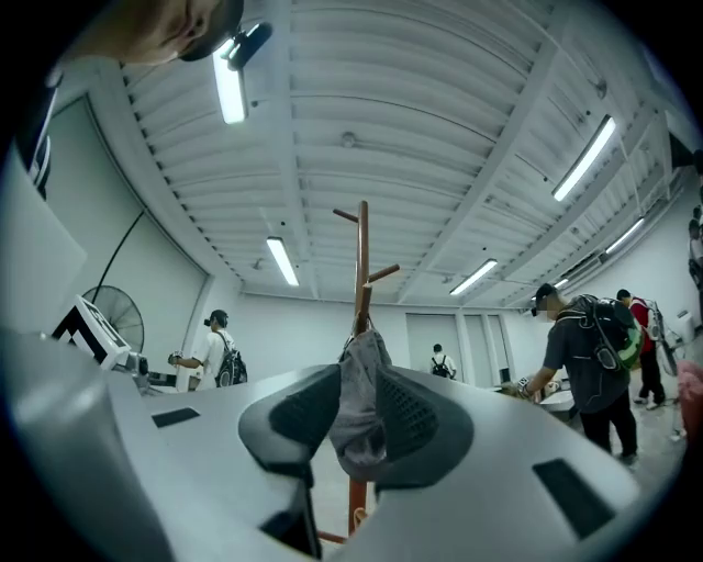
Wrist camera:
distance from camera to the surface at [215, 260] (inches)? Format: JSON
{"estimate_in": 124.4}

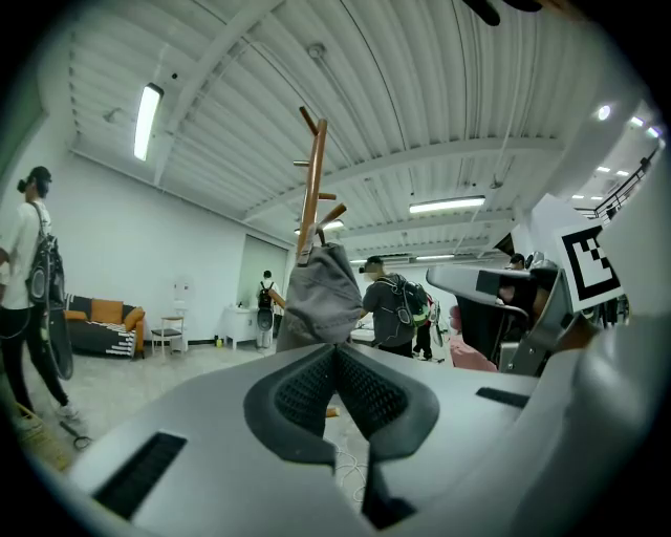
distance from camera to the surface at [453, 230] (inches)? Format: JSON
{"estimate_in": 157.4}

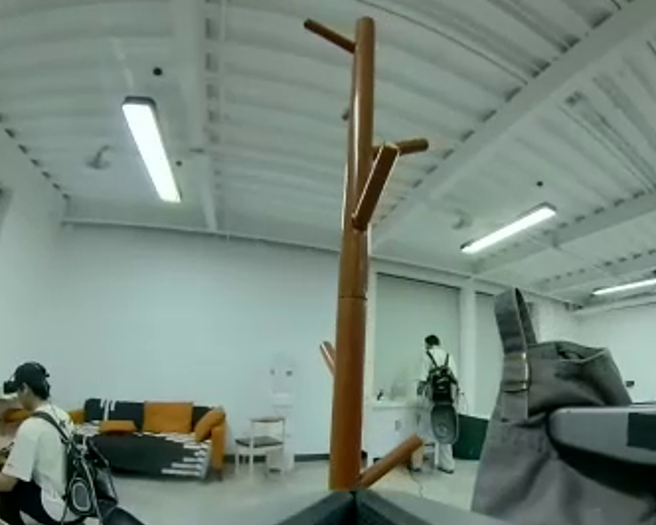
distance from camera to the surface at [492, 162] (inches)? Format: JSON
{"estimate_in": 110.9}

